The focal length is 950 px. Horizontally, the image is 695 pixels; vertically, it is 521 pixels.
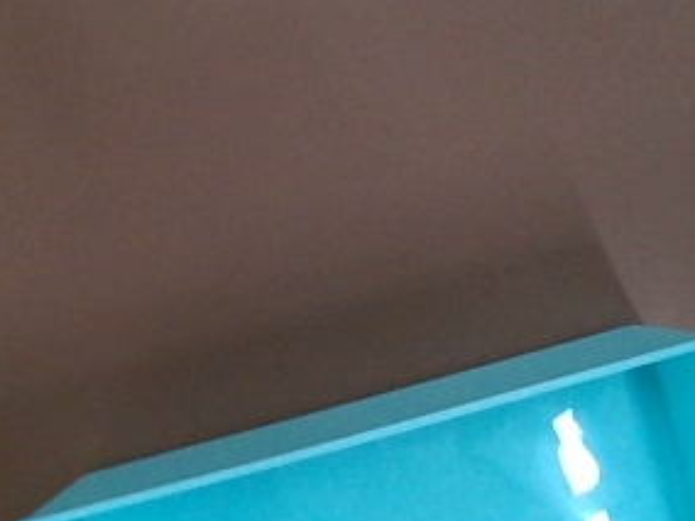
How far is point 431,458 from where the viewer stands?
1.590ft

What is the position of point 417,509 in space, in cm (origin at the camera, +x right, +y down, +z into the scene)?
(3.4, 12.7, 48.6)

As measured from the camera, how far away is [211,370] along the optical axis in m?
0.474

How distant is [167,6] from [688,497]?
0.356 meters

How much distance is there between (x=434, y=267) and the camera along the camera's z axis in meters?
0.477

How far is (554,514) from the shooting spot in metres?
0.491

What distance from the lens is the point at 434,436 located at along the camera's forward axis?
0.484 meters

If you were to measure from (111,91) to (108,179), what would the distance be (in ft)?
0.143

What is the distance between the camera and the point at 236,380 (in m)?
0.475

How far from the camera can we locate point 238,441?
17.77 inches

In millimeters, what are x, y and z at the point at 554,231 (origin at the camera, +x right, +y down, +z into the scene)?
(100, -14, 479)

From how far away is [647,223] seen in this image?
18.93 inches

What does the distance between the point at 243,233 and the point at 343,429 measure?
118 millimetres

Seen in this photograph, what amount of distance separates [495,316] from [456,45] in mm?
134

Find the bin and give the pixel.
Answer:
[429,421]
